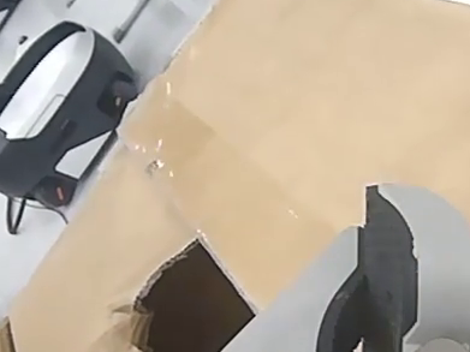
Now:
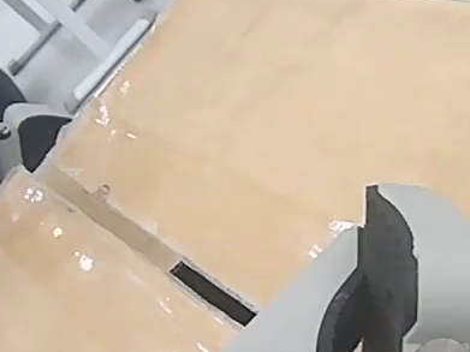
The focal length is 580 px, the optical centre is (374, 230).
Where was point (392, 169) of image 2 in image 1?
[396, 165]
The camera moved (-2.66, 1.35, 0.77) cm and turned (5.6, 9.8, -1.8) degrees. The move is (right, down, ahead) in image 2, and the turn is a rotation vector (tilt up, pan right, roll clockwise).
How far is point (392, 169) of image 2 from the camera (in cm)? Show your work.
In image 1: (396, 165)
Lens distortion: small
With the camera's turn undone = (396, 165) rotated by (-5.6, -9.8, 1.8) degrees = (298, 221)
Disparity in x = 298 - 392 = -94 px
Pixels from centre = 298 - 374 = -76 px
Depth = (focal length * move right - pixels from centre * move ahead) / disparity = (580 * (-2.66) - (-76) * 0.77) / (-94) = (-1542.8 - (-58.52)) / (-94) = -1484.28 / (-94) = 15.8 cm
